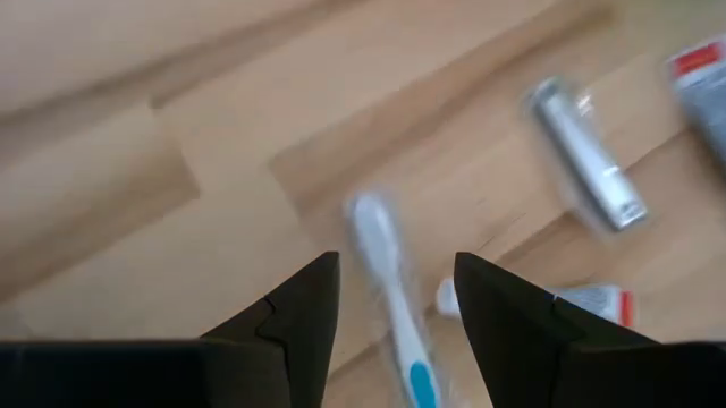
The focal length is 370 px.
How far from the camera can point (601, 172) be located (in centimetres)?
17.5

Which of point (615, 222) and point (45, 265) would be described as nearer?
point (45, 265)

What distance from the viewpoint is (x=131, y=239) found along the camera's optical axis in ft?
0.479

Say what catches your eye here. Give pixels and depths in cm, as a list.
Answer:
- silvery tube (588, 155): 17.7 cm

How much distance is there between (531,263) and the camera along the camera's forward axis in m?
0.179

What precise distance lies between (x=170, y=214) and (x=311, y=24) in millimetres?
104

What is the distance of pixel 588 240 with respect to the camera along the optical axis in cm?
18.6

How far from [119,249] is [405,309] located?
119mm

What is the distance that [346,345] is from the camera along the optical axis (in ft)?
0.522

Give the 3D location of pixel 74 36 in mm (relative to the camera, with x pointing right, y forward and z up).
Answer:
(-119, 148, 70)

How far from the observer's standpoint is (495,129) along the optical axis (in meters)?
0.181

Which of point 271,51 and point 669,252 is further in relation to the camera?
point 669,252

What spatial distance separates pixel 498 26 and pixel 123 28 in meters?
0.173

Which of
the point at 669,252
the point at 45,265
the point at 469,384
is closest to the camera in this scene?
the point at 45,265

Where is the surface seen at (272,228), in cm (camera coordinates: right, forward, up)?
(-4.0, 15.7, -0.9)

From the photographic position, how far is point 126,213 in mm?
146

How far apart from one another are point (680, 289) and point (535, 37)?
15.5 cm

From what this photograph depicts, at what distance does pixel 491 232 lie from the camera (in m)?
0.176
